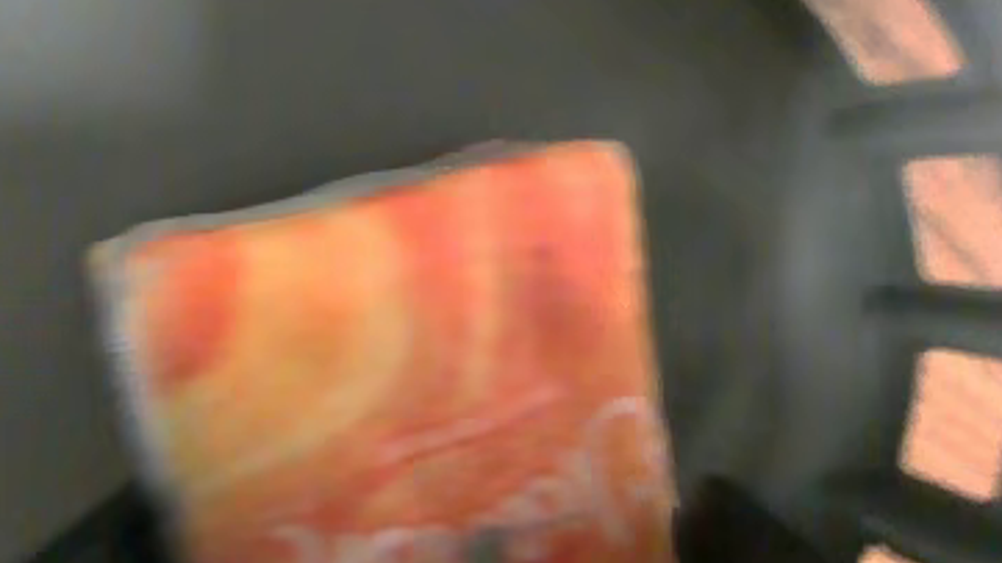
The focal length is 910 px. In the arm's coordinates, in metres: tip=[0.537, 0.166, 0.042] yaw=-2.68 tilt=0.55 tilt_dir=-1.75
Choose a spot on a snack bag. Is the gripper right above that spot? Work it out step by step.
Snack bag: pixel (387, 350)
Going straight down, the gripper lands at: (410, 529)
Error right in the image ≈ -0.005 m
Error up in the image ≈ 0.021 m
Image right, in the arm's axes = (cos(yaw), sin(yaw)) = (cos(-2.68), sin(-2.68)) = (-0.895, -0.445)
Image up, in the arm's axes = (-sin(yaw), cos(yaw)) = (0.445, -0.895)
Move = error right × image right + error up × image up = -0.005 × (-0.895, -0.445) + 0.021 × (0.445, -0.895) = (0.014, -0.017) m
New position = tip + move = (0.537, 0.166) + (0.014, -0.017) = (0.551, 0.149) m
Length of the move = √(0.014² + (-0.017)²) = 0.022 m
Lined up (within 0.02 m)? 0.022 ≥ 0.02, so no
